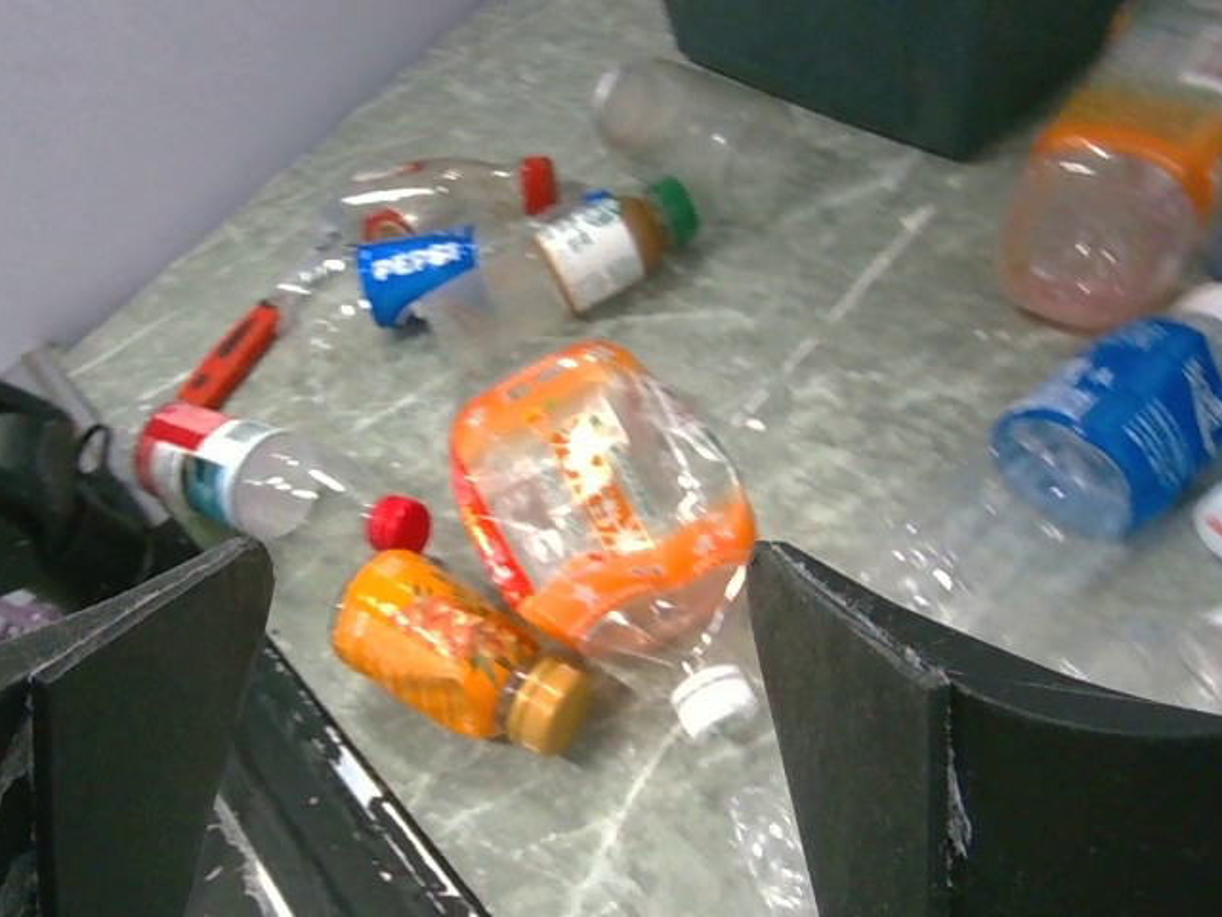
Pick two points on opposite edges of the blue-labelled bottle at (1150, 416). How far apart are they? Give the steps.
Physical span ≈ 6.2 cm
Endpoints: (1093, 345), (1197, 474)
Apparent span = √((1197 − 1093)² + (474 − 345)²) = 166 px
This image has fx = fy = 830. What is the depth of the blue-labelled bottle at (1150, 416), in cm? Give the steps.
Depth = focal length × physical span ÷ apparent span = 830 × 6.2 ÷ 166 = 31.0 cm
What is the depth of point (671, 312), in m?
0.49
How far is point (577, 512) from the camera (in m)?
0.38
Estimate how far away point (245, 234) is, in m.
0.69
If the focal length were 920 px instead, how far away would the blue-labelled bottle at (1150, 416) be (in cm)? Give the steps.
Depth = focal length × physical span ÷ apparent span = 920 × 6.2 ÷ 166 = 34.4 cm
